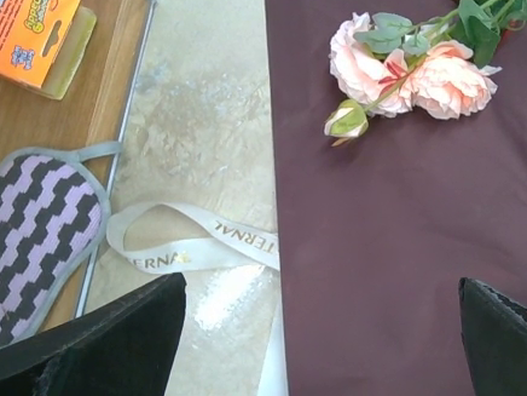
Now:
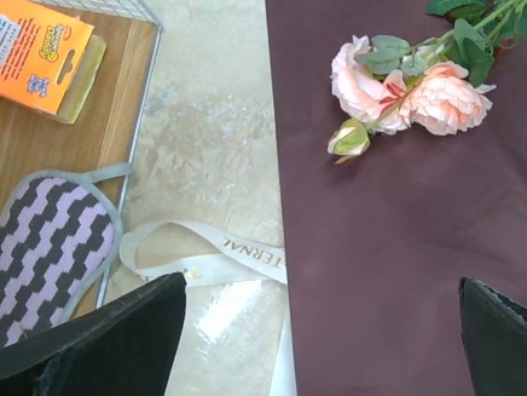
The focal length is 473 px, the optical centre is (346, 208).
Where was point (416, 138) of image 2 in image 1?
[417, 122]
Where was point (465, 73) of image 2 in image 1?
[470, 53]
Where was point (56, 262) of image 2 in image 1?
[40, 242]
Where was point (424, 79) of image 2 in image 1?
[427, 59]
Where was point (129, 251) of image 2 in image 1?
[118, 233]
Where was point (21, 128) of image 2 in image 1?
[6, 104]
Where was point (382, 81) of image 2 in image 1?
[383, 61]
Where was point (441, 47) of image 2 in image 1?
[445, 27]
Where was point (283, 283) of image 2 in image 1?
[276, 270]
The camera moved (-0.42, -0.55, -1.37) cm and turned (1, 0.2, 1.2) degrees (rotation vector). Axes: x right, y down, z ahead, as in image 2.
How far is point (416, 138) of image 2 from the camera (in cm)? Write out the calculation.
Match in image 1: (417, 122)
Lens distortion: small
With the camera's turn undone = (417, 122) rotated by (-1, -0.2, -1.2) degrees = (413, 129)
Parallax in y = 129 - 138 = -9 px, too small to triangulate
Estimated depth ≈ 39.1 cm
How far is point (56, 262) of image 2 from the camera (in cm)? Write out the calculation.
Match in image 1: (40, 242)
Lens distortion: small
With the camera's turn undone = (40, 242) rotated by (-1, -0.2, -1.2) degrees = (38, 257)
Parallax in x = 38 - 56 = -18 px
Pixels from centre = 38 - 346 = -308 px
Depth = (focal length × move right - pixels from centre × move ahead) / parallax = (473 × (-0.42) - (-308) × (-1.37)) / (-18) = (-198.66 - 421.96) / (-18) = -620.62 / (-18) = 34.5 cm
